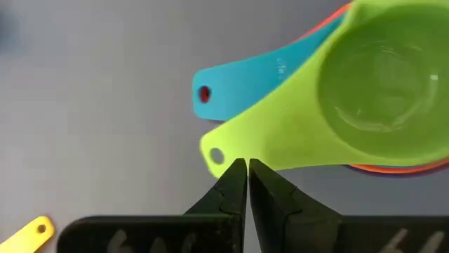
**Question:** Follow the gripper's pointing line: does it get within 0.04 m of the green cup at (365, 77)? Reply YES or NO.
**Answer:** NO.

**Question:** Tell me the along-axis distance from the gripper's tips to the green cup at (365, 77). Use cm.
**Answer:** 1.5 cm in the pointing direction.

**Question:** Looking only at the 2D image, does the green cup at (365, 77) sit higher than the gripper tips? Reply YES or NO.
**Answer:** YES.

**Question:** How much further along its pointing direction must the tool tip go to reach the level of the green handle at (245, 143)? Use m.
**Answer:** Still 0.016 m.

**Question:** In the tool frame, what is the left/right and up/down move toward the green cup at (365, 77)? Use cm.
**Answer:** Move 5.7 cm right and 4.1 cm up.

